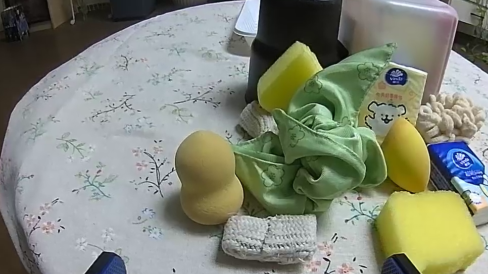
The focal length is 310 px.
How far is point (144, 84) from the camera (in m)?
0.318
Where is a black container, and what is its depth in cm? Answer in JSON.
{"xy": [303, 12], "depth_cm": 21.5}
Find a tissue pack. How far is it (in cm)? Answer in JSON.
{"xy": [457, 170], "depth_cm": 20.5}
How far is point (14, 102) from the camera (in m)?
1.173
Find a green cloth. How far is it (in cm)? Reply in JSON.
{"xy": [320, 154], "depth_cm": 16.4}
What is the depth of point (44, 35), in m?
1.801
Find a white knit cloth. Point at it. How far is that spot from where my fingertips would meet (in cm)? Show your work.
Where the fingertips would meet: at (251, 249), depth ≈ 13.1 cm
White knit cloth: at (286, 238), depth ≈ 16.6 cm
Ahead = object depth - fingertip depth = 16.6 - 13.1 = 3.5 cm
Right of the fingertips ≈ 1.9 cm
Down from the fingertips ≈ 0.3 cm
Total distance = √(ahead² + right² + down²) = √(3.5² + 1.9² + 0.3²) = 4.0 cm
